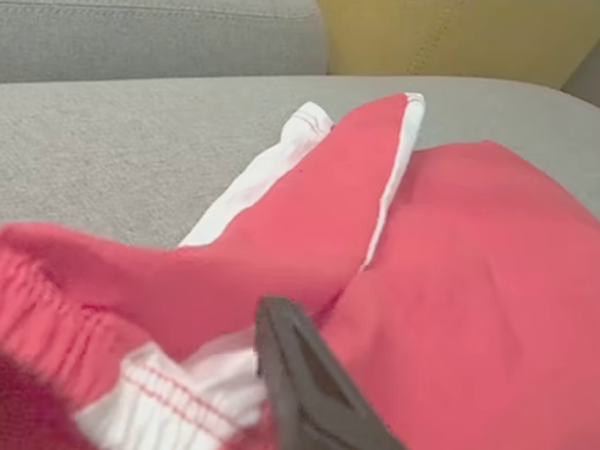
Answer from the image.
> What is the distance between the camera and the surface at (178, 120), in mm? No need to be exact.
Depth: 325 millimetres.
> What's the z-distance of the surface at (449, 229) from the camera, in mm? No need to be exact.
254 millimetres.
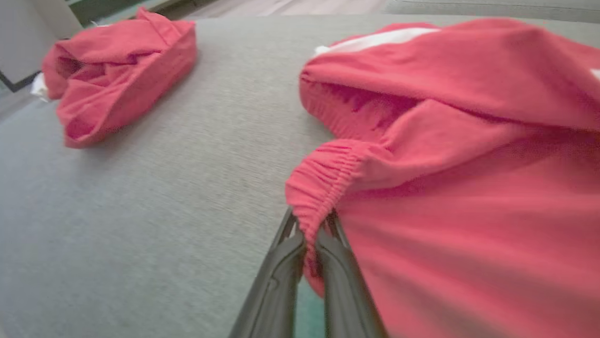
> What is the distance between the camera and the surface at (334, 174), in mm? No need to be exact.
Depth: 100 millimetres.
> What's the z-distance of the surface at (117, 266) from the camera, in mm? No need to be exact.
146 millimetres.
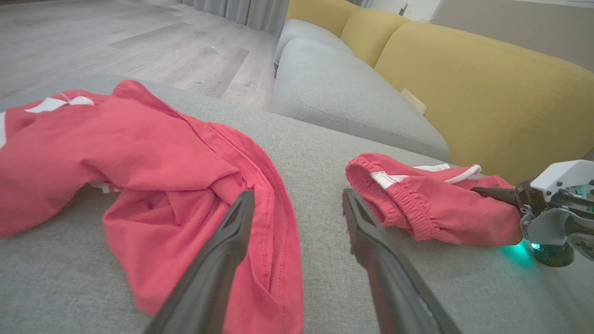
> What is the distance between the camera and the jersey at pixel (138, 152), in mm? No need to be exact.
Depth: 156 millimetres.
> What's the z-distance of the surface at (530, 259) from the camera, in mm? No need to be exact.
287 millimetres.
